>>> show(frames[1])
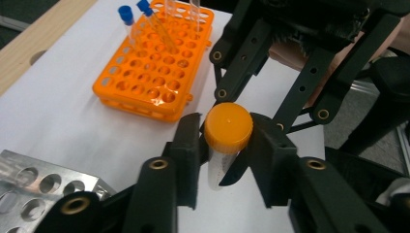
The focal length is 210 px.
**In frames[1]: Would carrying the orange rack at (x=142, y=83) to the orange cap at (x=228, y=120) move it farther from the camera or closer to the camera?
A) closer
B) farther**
A

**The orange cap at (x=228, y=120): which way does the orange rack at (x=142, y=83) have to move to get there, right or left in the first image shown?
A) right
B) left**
A

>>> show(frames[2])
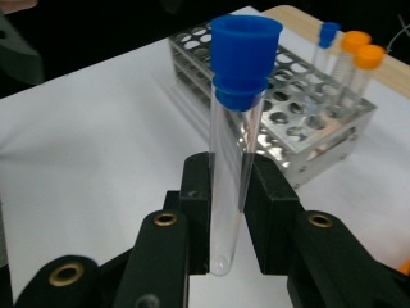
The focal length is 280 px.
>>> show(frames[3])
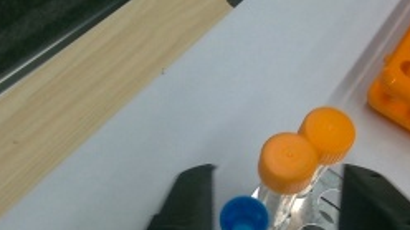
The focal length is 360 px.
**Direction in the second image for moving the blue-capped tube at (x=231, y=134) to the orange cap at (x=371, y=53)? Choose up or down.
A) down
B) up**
B

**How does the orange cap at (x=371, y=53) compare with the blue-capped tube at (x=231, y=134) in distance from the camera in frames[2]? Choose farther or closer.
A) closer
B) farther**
B

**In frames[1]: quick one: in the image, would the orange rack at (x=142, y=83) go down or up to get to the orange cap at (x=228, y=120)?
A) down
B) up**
A

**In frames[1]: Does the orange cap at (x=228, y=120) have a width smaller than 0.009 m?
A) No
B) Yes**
A

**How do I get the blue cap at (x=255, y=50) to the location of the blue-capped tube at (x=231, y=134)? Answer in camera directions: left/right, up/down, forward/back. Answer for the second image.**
left 0.003 m, then down 0.015 m, then forward 0.014 m

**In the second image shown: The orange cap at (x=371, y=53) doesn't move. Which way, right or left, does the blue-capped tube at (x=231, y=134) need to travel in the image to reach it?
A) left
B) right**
B

